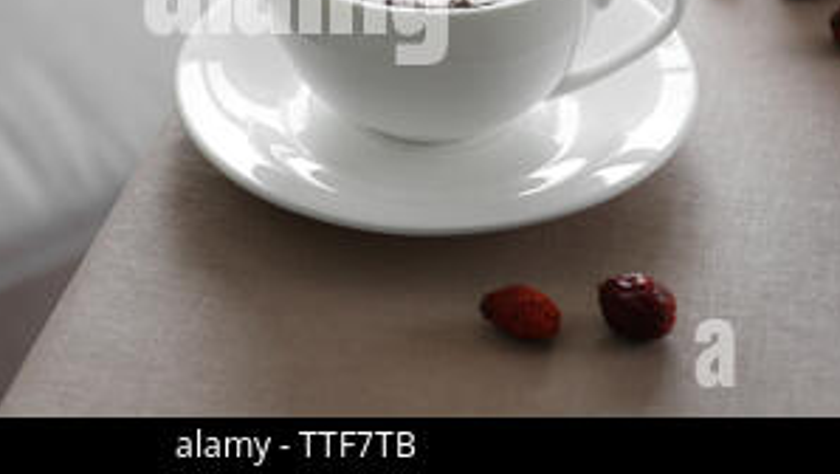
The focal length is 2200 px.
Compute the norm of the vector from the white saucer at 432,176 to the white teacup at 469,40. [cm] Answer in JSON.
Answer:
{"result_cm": 4.7}
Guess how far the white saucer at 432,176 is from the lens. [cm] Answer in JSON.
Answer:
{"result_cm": 62.6}
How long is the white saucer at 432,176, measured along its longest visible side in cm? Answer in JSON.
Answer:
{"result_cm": 14.1}
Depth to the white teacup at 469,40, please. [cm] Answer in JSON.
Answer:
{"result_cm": 60.1}
